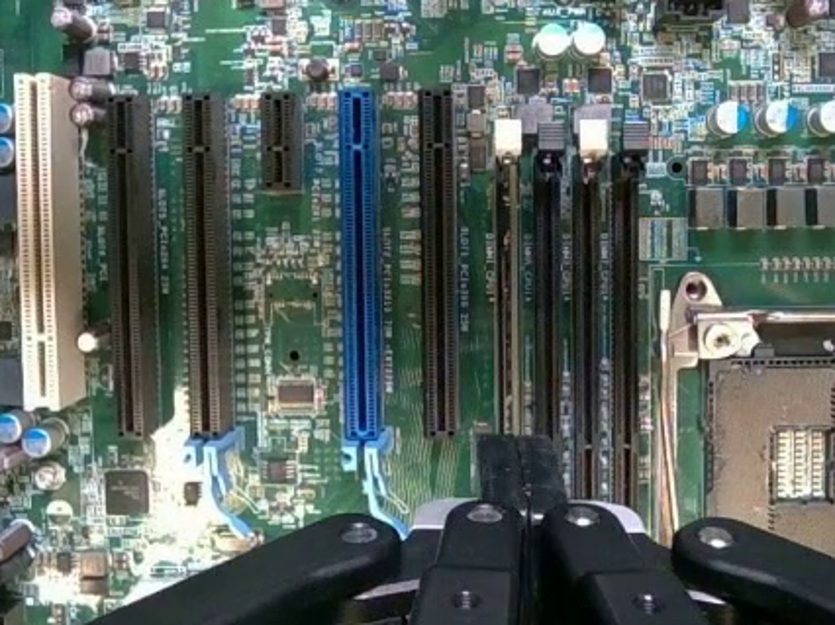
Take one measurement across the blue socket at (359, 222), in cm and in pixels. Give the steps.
Actual size ≈ 9.0 cm
Opposite edges: (357, 86), (364, 443)
Size in pixels = sqrt((364 - 357)^2 + (443 - 86)^2) = 357 px
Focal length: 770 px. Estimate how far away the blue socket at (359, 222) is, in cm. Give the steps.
Distance = focal length * actual size / size in pixels = 770 * 9.0 / 357 = 19.4 cm
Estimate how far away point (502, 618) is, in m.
0.082
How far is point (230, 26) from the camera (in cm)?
20.3
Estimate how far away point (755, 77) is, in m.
0.200
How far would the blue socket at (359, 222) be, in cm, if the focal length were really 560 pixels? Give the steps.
Distance = focal length * actual size / size in pixels = 560 * 9.0 / 357 = 14.1 cm
